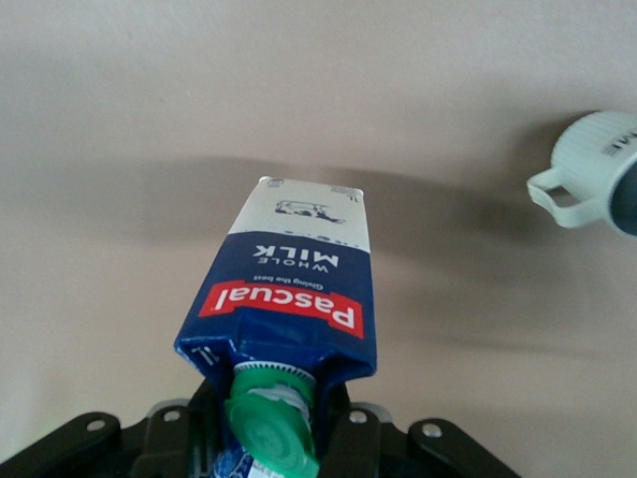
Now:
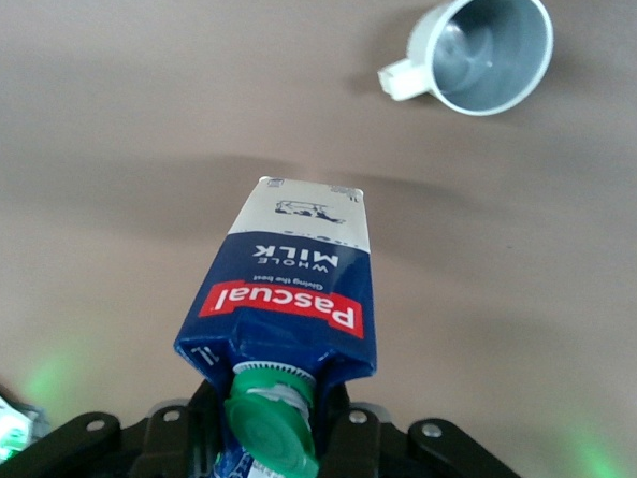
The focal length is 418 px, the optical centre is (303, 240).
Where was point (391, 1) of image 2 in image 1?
[538, 112]
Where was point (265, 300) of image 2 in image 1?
moved
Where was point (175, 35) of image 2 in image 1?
[325, 149]
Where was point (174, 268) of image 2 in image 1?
hidden
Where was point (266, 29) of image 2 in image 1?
[414, 140]
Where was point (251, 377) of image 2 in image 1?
moved
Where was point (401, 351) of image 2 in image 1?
[520, 420]
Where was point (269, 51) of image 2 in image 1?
[415, 159]
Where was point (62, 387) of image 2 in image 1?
hidden
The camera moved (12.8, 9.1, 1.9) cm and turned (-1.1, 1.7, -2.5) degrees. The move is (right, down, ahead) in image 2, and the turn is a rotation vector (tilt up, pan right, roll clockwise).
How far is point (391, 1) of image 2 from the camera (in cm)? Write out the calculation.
In image 1: (538, 112)
Lens distortion: small
Corrected for the turn = (538, 112) rotated by (1.1, -1.7, 2.5) degrees = (529, 115)
Disparity in x = 529 - 391 = 138 px
Pixels from centre = 529 - 303 = 226 px
Depth = (focal length · move right - pixels from centre · move ahead) / disparity = (418 · 12.8 - 226 · 1.9) / 138 = (5350.4 - 429.4) / 138 = 4921 / 138 = 35.7 cm
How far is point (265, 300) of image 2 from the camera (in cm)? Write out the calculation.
In image 1: it moved, so can't triangulate
Estimated depth ≈ 14.3 cm
